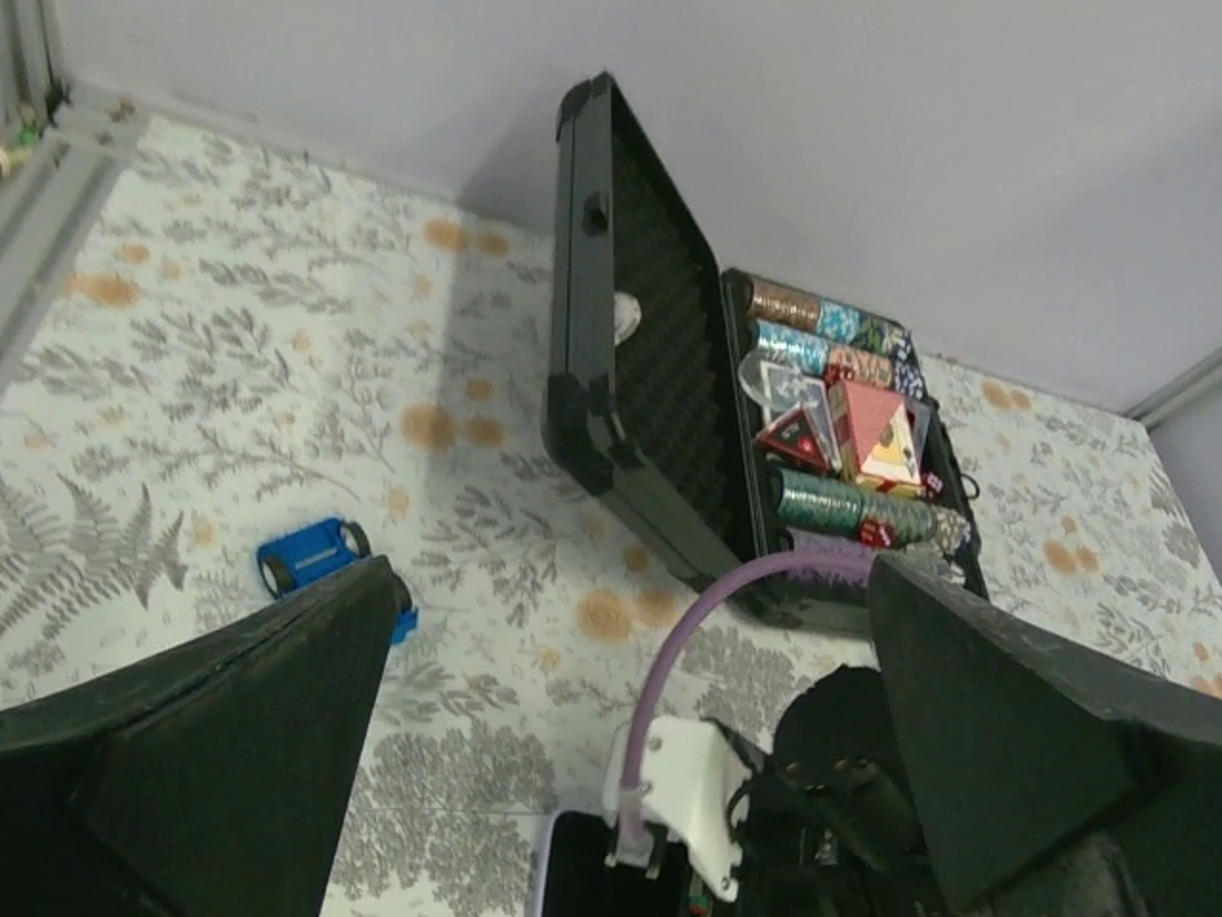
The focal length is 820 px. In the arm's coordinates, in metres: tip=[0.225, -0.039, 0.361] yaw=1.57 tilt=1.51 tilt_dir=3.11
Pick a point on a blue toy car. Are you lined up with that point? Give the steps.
Blue toy car: at (296, 558)
Spot straight below the gripper: (349, 882)
Gap right in the image ≈ -0.064 m
Gap up in the image ≈ 0.161 m
Image right, in the arm's axes = (cos(yaw), sin(yaw)) = (cos(1.57), sin(1.57)) = (0.001, 1.000)
Image up, in the arm's axes = (-sin(yaw), cos(yaw)) = (-1.000, 0.001)
Move = gap right × image right + gap up × image up = -0.064 × (0.001, 1.000) + 0.161 × (-1.000, 0.001) = (-0.161, -0.064) m
Target = tip + move = (0.225, -0.039) + (-0.161, -0.064) = (0.064, -0.103) m
Length of the move = √((-0.161)² + (-0.064)²) = 0.173 m
Lined up (within 0.02 m)? 0.173 ≥ 0.02, so no
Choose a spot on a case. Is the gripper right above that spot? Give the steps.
Case: at (652, 419)
Spot straight below the gripper: (349, 882)
Gap right in the image ≈ 0.119 m
Gap up in the image ≈ 0.254 m
Image right, in the arm's axes = (cos(yaw), sin(yaw)) = (cos(1.57), sin(1.57)) = (0.001, 1.000)
Image up, in the arm's axes = (-sin(yaw), cos(yaw)) = (-1.000, 0.001)
Move = gap right × image right + gap up × image up = 0.119 × (0.001, 1.000) + 0.254 × (-1.000, 0.001) = (-0.254, 0.119) m
Target = tip + move = (0.225, -0.039) + (-0.254, 0.119) = (-0.029, 0.080) m
Length of the move = √((-0.254)² + 0.119²) = 0.280 m
Lined up (within 0.02 m)? 0.280 ≥ 0.02, so no
